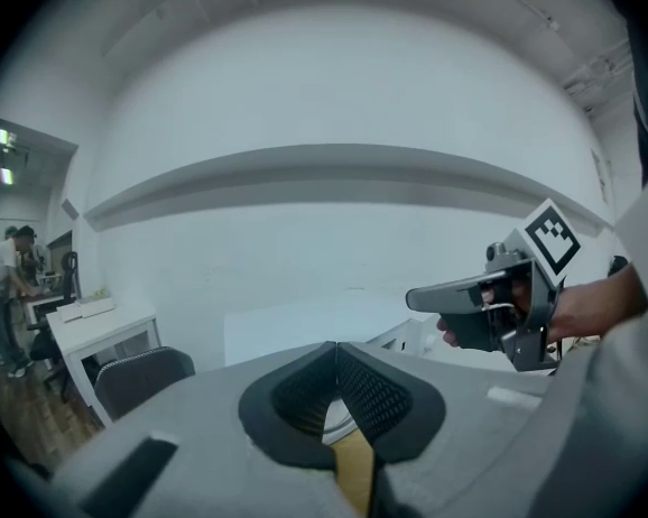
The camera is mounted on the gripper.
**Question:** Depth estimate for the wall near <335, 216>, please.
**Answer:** 64.6 cm

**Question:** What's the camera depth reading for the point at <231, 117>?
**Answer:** 49.9 cm

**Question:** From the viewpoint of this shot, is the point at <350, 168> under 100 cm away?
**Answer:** yes

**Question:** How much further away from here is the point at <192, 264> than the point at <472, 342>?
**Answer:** 57.0 cm

